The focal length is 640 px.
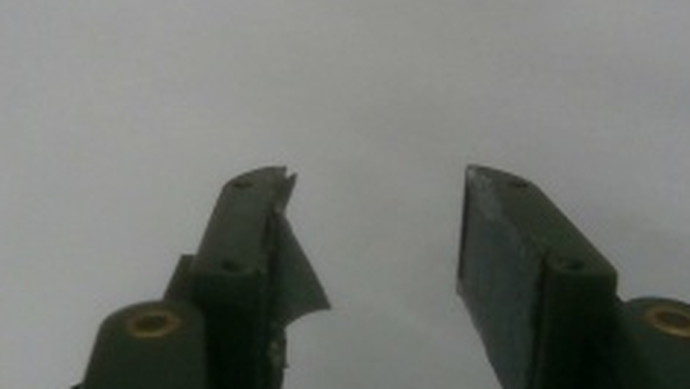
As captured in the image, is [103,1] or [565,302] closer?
[565,302]

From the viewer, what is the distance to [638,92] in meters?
0.17

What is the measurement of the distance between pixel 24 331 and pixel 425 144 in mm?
114

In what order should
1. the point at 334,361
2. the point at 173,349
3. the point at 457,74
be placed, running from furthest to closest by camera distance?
1. the point at 457,74
2. the point at 334,361
3. the point at 173,349

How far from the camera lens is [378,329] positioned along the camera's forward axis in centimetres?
15.5

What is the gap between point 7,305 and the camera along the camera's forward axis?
0.525 feet

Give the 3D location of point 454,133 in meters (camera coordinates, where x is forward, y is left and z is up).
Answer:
(0.171, -0.029, 0.016)

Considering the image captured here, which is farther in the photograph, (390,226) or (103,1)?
(103,1)

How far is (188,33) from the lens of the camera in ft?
0.60

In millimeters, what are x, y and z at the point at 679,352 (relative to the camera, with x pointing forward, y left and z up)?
(67, -34, -16)

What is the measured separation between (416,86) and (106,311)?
0.331 feet

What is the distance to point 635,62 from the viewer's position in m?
0.17

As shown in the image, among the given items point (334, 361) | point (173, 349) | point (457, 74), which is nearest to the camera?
point (173, 349)

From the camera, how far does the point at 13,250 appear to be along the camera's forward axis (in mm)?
165

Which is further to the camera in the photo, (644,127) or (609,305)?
(644,127)

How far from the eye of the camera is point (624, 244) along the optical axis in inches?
6.27

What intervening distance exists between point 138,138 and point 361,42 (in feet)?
0.22

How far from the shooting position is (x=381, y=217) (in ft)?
0.54

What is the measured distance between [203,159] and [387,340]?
0.07m

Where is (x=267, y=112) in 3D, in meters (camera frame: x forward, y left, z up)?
(0.175, 0.022, 0.023)

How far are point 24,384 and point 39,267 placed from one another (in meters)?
0.03

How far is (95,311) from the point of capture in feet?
0.52

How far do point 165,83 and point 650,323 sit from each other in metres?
0.14
